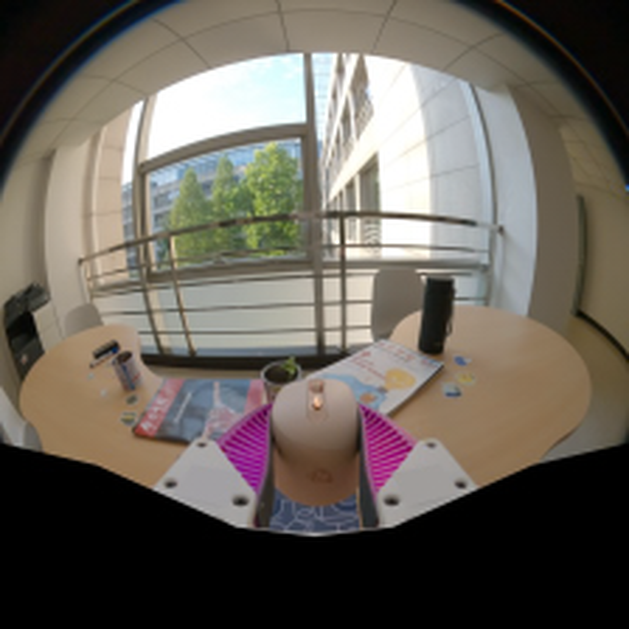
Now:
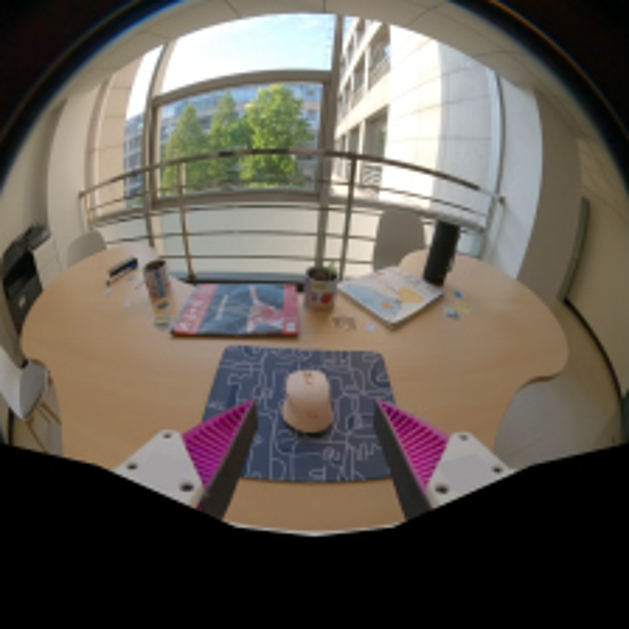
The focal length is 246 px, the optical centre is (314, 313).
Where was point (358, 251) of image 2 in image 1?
[357, 316]
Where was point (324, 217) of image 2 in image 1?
[319, 284]
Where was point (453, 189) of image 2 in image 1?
[451, 231]
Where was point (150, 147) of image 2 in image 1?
[141, 217]
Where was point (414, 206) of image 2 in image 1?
[415, 257]
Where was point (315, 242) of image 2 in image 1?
[313, 312]
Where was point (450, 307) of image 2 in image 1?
[451, 382]
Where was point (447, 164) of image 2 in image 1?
[441, 204]
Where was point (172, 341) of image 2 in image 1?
[134, 441]
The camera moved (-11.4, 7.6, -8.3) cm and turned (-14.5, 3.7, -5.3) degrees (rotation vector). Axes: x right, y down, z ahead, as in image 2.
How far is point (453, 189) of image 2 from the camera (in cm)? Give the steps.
In image 1: (451, 231)
Lens distortion: too large to triangulate
Depth by eye ≈ 169.5 cm
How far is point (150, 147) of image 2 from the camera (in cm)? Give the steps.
In image 1: (141, 217)
Lens distortion: too large to triangulate
Depth by eye ≈ 133.3 cm
